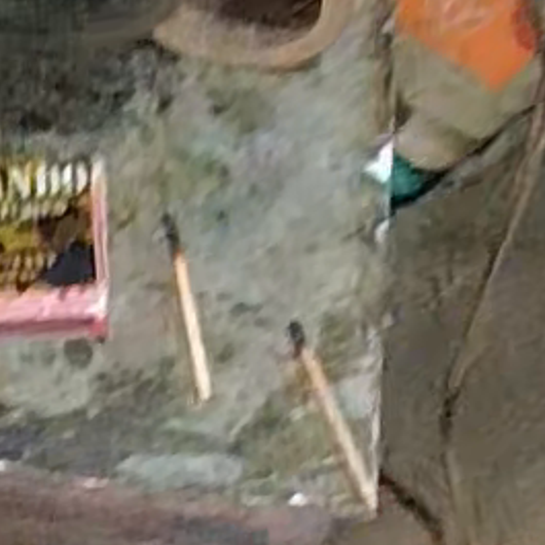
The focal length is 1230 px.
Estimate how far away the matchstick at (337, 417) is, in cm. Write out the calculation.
Edges: (288, 325), (377, 509)
Real span ≈ 4.2 cm
Span in the image = √((377 - 288)² + (509 - 325)²) = 204 px
Depth = focal length · real span / span in the image = 1230 · 4.2 / 204 = 25.3 cm
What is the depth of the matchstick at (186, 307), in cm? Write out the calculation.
Edges: (168, 211), (207, 402)
Real span ≈ 4.1 cm
Span in the image = √((207 - 168)² + (402 - 211)²) = 195 px
Depth = focal length · real span / span in the image = 1230 · 4.1 / 195 = 25.9 cm
